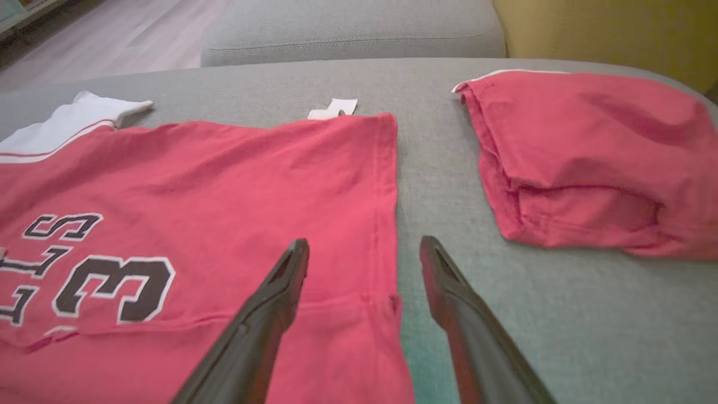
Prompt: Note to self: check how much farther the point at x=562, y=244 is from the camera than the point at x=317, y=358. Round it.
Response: Around 3cm, I think.

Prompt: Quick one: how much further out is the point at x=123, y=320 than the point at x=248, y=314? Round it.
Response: Around 8cm deeper.

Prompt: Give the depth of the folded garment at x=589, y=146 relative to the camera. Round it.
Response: 16cm or so.

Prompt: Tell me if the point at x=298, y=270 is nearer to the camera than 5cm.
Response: no

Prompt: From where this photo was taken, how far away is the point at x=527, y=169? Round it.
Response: Roughly 17cm.

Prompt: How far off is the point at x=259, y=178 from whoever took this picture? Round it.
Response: The depth is 20cm.

